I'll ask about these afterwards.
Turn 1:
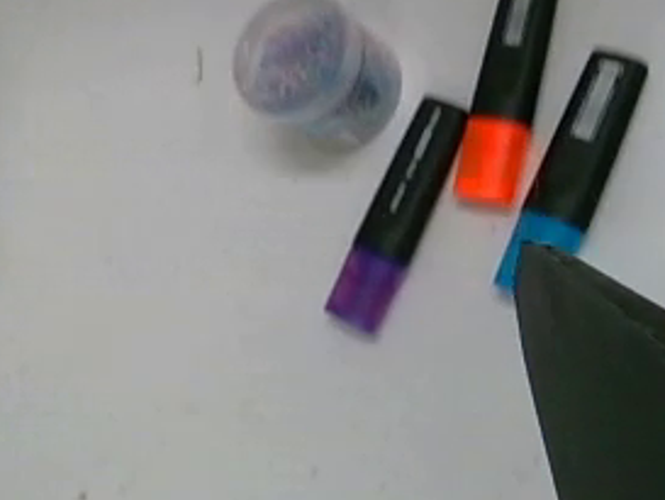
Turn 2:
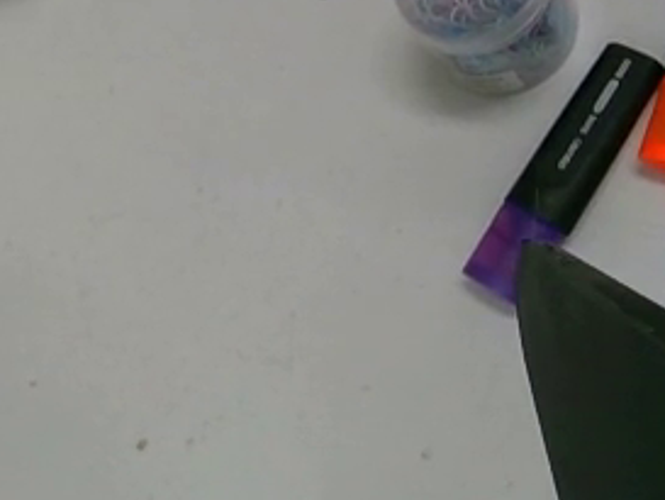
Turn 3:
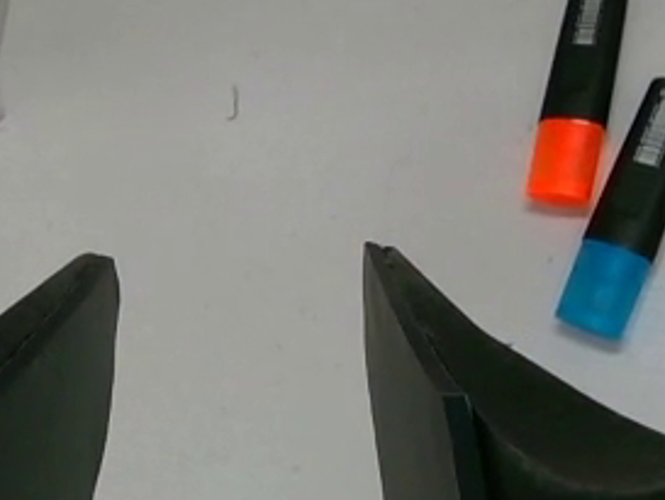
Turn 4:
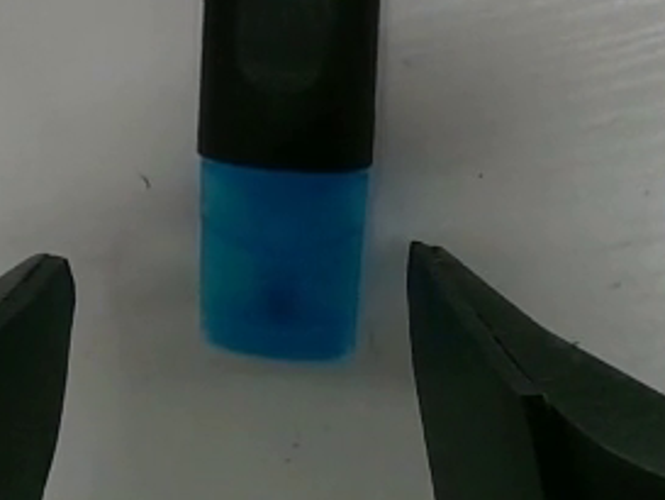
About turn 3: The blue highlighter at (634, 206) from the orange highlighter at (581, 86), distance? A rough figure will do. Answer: 6 cm
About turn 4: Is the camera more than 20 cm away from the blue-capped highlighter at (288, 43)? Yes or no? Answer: No
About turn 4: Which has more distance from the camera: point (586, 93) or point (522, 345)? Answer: Point (586, 93)
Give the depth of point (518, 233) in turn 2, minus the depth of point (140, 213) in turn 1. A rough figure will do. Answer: -14 cm
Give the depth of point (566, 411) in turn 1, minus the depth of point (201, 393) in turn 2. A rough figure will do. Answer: -29 cm
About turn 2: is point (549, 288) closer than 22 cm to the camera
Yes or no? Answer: Yes
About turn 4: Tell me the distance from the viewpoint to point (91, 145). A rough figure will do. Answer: 16 cm
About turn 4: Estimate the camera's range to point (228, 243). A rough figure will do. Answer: 15 cm
